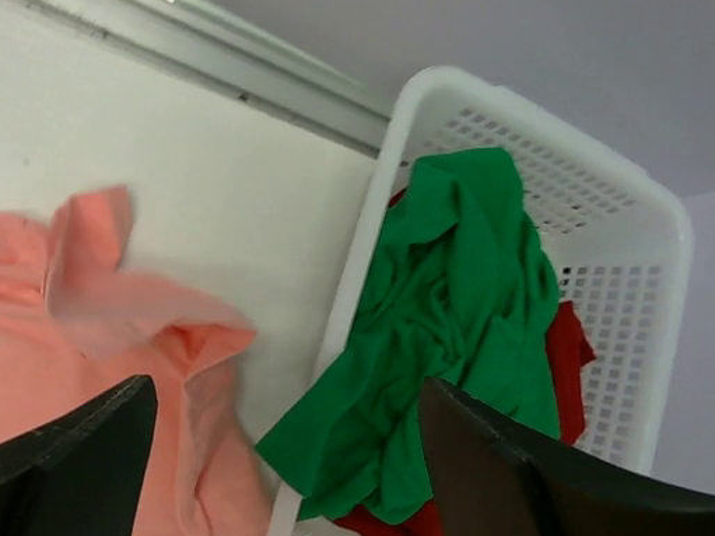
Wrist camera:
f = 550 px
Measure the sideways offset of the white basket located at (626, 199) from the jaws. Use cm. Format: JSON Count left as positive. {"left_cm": -25.4}
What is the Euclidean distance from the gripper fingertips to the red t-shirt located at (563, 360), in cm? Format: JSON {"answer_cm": 32.4}
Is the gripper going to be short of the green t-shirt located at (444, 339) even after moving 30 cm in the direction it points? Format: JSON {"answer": false}
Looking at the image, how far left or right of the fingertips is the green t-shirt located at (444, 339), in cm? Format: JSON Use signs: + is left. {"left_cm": -10.3}
